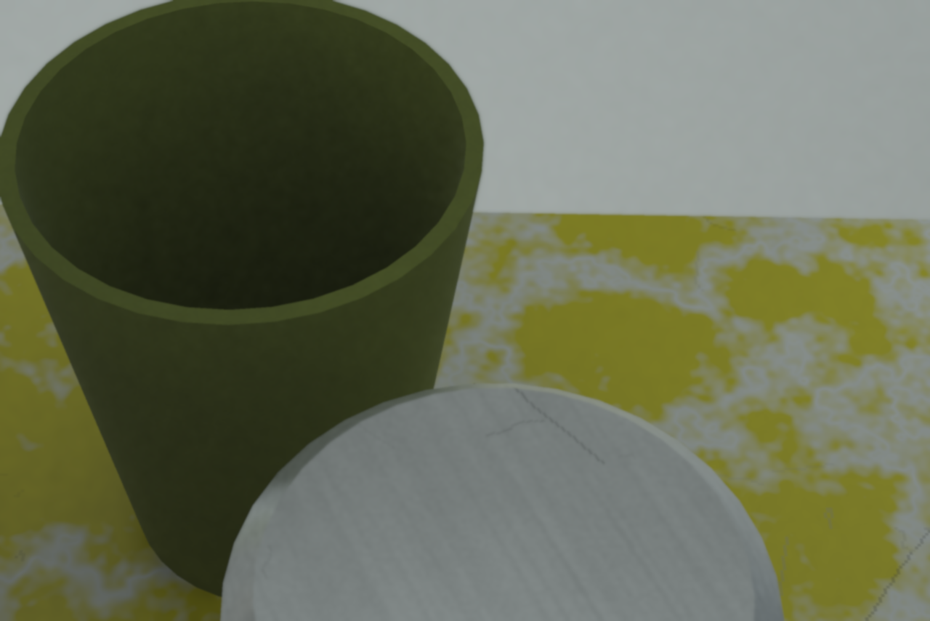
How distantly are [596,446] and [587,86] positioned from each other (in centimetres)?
117.6

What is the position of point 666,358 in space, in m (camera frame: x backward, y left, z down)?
(-0.388, -0.044, 0.010)

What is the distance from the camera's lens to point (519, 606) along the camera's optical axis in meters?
0.202

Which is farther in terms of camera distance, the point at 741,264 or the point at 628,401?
the point at 741,264

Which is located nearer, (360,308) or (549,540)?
(549,540)

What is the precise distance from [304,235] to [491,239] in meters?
0.072

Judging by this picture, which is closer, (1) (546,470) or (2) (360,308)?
(1) (546,470)

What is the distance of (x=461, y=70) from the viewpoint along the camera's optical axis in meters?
1.385

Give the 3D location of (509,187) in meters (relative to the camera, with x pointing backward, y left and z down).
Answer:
(-1.298, -0.033, -0.090)

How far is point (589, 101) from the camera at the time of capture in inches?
53.72

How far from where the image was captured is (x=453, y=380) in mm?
382

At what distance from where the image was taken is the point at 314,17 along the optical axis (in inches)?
12.43

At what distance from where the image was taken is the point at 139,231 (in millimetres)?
335

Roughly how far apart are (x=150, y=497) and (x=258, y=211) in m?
0.061

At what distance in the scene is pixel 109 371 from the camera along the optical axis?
0.287 m

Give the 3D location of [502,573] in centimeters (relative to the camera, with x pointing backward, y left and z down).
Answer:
(-20.5, -0.4, 3.1)

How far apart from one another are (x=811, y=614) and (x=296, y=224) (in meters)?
0.127

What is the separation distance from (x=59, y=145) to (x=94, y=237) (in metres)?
0.023

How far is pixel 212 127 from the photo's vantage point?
0.331 m

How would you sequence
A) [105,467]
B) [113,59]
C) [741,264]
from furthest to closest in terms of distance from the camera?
1. [741,264]
2. [105,467]
3. [113,59]

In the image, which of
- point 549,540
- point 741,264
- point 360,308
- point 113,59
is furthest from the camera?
point 741,264

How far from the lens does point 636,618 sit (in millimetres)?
202

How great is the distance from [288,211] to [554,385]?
0.074m
